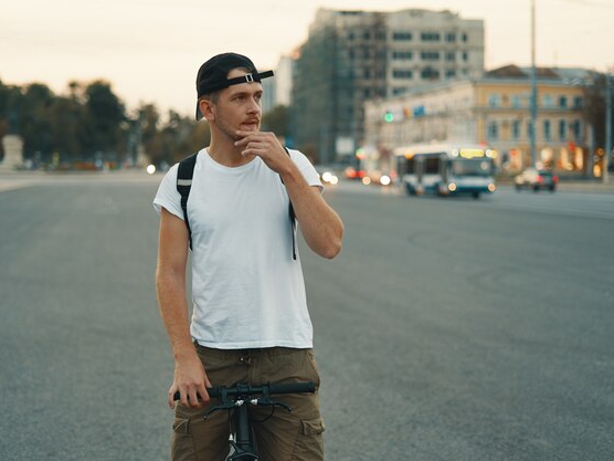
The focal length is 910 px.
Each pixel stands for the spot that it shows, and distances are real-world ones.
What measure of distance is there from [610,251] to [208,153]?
45.4 ft

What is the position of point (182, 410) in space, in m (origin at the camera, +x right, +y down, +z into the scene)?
(-0.41, 0.59, 2.98)

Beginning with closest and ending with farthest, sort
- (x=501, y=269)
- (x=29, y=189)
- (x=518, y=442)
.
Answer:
(x=518, y=442) → (x=501, y=269) → (x=29, y=189)

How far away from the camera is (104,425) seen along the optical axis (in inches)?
225

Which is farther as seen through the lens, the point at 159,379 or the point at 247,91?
the point at 159,379

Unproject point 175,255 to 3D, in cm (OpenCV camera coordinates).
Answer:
(-43, 8, 299)

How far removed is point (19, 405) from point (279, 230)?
3.93m

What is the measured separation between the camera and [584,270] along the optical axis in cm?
1328

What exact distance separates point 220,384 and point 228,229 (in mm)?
524

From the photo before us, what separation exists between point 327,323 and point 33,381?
336 cm

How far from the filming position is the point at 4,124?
243 ft

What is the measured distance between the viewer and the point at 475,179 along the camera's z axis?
43.0 meters

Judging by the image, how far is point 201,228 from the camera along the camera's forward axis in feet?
9.57

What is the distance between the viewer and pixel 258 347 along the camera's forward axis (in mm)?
2934

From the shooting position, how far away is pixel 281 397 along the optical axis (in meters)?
2.95

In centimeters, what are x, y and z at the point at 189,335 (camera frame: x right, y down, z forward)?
(-38, 34, 292)

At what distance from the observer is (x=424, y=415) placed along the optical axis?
5.86 metres

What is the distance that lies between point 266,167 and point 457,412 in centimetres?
346

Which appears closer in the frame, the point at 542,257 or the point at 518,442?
the point at 518,442

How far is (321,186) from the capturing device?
9.78ft

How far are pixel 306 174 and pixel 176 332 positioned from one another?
2.15 feet

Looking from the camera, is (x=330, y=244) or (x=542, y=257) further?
(x=542, y=257)

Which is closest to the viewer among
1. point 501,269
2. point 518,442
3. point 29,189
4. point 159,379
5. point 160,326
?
point 518,442
